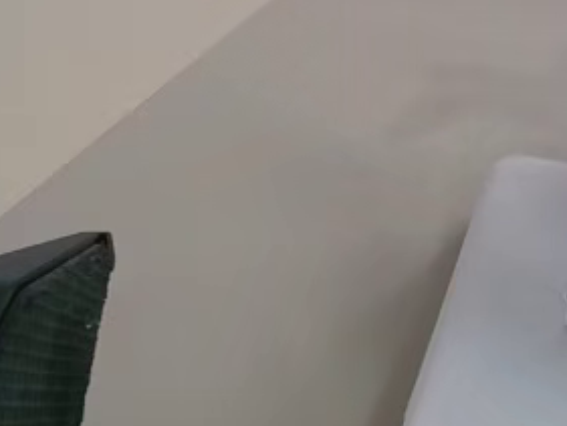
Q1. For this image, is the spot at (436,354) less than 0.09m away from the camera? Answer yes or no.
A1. no

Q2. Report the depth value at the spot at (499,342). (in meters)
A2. ~0.232m

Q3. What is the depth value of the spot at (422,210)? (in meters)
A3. ~0.349m

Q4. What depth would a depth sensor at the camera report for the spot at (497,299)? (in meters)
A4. ~0.248m

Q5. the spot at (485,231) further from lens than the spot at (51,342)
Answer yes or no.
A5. yes

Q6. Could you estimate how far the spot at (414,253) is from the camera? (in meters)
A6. ~0.321m

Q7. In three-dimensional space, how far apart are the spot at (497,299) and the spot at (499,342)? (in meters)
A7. ~0.020m

